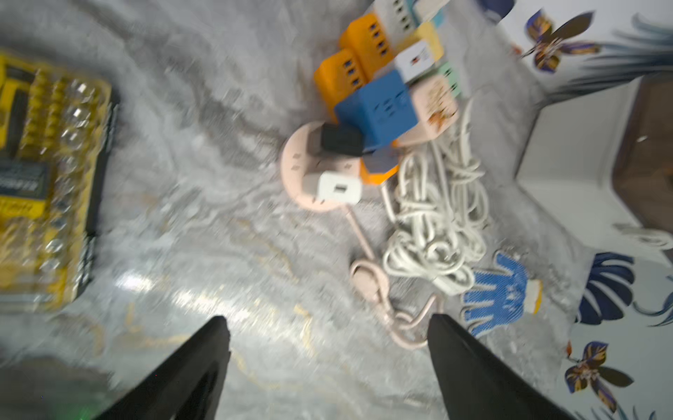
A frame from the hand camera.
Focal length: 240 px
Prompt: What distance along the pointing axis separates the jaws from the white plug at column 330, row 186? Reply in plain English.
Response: The along-axis distance from the fingertips to the white plug at column 330, row 186 works out to 14.6 centimeters.

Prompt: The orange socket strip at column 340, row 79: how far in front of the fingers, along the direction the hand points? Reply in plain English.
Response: Moving straight along its axis, the tool tip reaches the level of the orange socket strip at column 340, row 79 after 25.7 centimeters.

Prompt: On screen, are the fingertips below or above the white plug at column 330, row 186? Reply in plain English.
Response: The fingertips appear below the white plug at column 330, row 186 in the image.

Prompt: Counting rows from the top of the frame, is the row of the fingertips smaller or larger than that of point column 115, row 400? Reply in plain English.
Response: The row number is smaller for the fingertips.

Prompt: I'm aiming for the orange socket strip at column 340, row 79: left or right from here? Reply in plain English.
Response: Relative to the gripper, the orange socket strip at column 340, row 79 is on the right.

